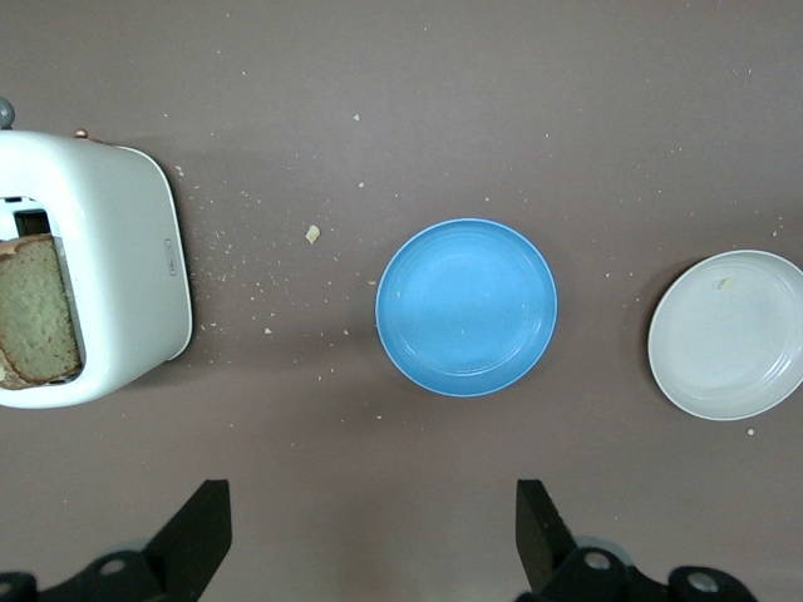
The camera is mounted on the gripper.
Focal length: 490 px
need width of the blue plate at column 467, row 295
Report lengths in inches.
7.8 in
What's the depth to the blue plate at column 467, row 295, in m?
0.548 m
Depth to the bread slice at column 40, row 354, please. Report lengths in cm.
38.0 cm
